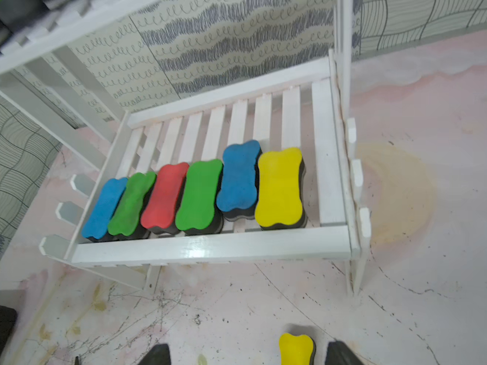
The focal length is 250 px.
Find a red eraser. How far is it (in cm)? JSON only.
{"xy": [159, 213], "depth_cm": 23.4}
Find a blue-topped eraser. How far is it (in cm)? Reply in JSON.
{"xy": [112, 190], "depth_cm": 27.8}
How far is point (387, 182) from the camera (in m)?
0.333
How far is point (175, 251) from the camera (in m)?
0.221
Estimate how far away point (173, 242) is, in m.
0.226
